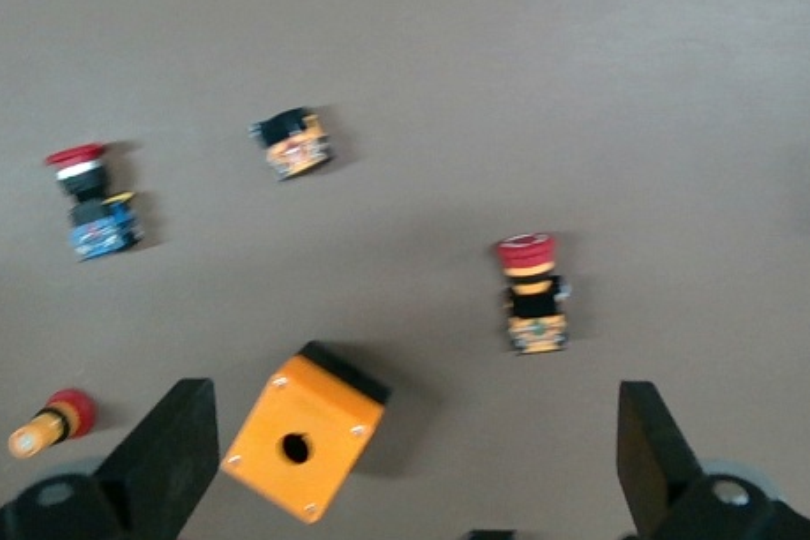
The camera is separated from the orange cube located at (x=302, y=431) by forty-three centimetres.
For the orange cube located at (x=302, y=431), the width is seven centimetres.
